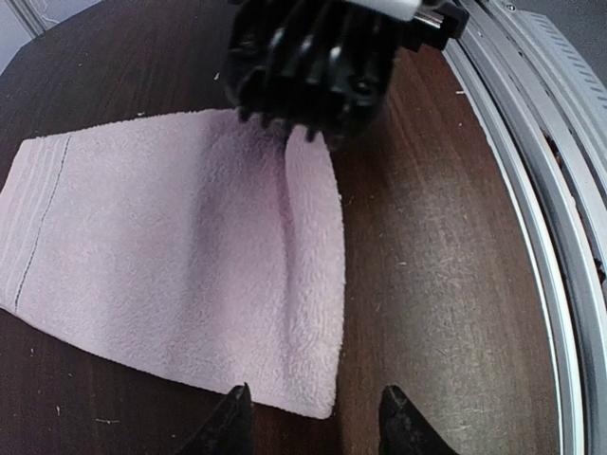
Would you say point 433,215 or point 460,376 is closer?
point 460,376

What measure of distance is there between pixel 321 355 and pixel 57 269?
0.575 ft

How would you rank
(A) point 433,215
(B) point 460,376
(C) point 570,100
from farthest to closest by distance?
(C) point 570,100 > (A) point 433,215 > (B) point 460,376

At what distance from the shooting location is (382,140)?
18.3cm

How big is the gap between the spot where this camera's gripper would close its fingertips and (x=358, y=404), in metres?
0.047

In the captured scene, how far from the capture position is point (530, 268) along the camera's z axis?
0.471ft

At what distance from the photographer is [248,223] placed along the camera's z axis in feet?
0.532

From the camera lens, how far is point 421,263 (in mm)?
152

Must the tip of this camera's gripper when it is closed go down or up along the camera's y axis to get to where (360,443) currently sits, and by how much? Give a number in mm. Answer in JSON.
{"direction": "down", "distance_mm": 40}

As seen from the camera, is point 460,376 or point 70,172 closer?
point 460,376

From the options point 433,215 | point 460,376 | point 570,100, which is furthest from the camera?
point 570,100

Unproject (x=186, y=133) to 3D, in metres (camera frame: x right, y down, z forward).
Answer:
(-0.083, -0.069, 0.194)

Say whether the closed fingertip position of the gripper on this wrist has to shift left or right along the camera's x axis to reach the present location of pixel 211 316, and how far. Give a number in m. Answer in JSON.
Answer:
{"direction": "left", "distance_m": 0.050}

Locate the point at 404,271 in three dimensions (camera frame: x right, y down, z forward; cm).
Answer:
(4.5, 1.7, 15.1)

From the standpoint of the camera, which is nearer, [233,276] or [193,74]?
[233,276]

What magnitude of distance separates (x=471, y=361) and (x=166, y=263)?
0.536 ft

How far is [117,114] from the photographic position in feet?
0.739

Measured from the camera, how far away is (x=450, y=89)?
0.644 feet

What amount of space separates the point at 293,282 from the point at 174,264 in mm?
67

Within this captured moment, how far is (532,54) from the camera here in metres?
0.209

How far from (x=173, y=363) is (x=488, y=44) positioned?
334 mm

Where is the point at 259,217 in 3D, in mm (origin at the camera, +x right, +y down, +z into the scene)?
(-27, -10, 162)

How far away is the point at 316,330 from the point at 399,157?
10.9cm

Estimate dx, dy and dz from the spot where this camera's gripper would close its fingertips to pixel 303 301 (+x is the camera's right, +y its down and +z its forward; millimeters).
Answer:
(-5, -25, 44)

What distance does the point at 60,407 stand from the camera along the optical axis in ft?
0.446

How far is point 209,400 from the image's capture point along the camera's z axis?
136 millimetres

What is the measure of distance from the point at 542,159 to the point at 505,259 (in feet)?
0.267
